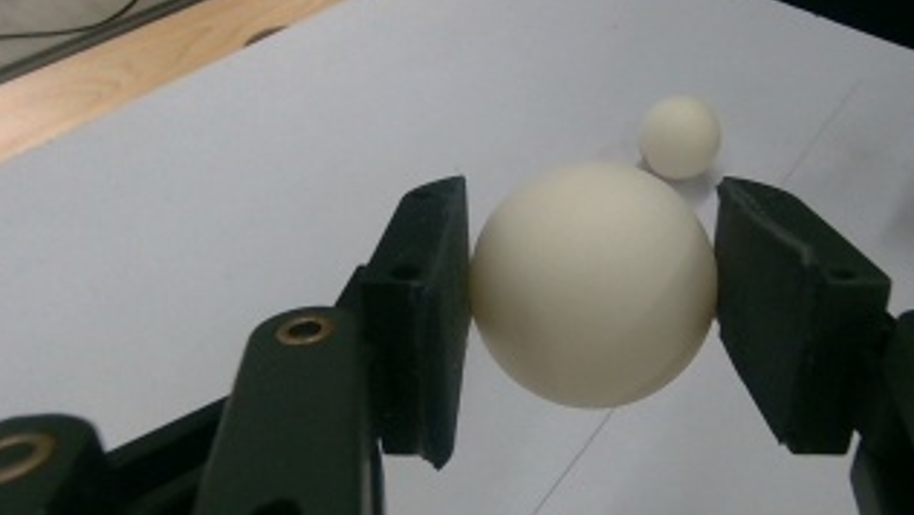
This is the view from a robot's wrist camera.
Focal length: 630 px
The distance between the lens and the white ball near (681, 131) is 29 centimetres.
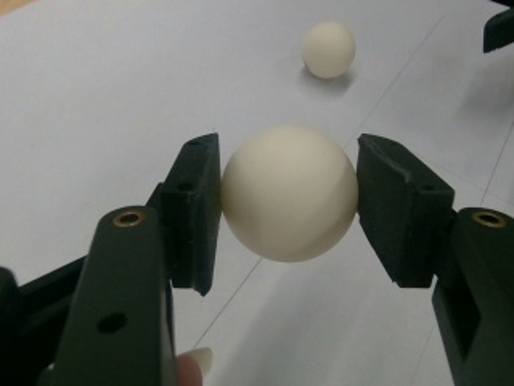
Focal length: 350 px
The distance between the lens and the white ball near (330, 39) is 25 centimetres.
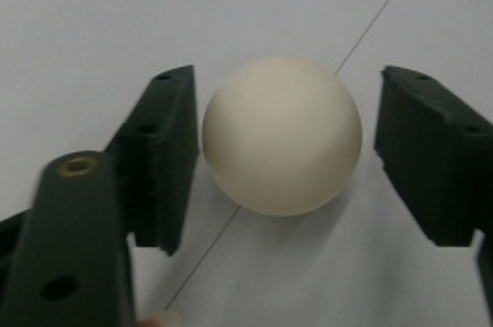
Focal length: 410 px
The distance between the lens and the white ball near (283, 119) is 9 centimetres.
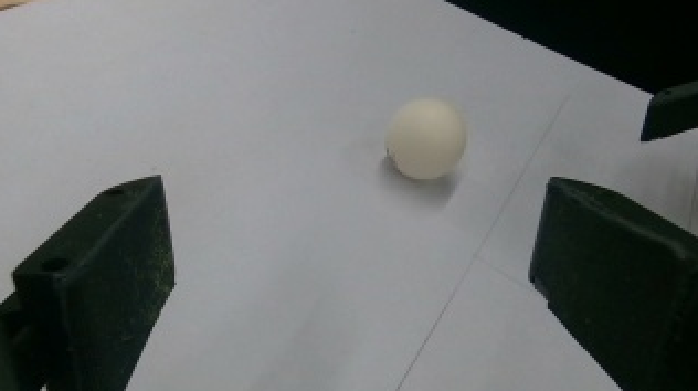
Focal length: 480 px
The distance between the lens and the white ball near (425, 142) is 22 centimetres.
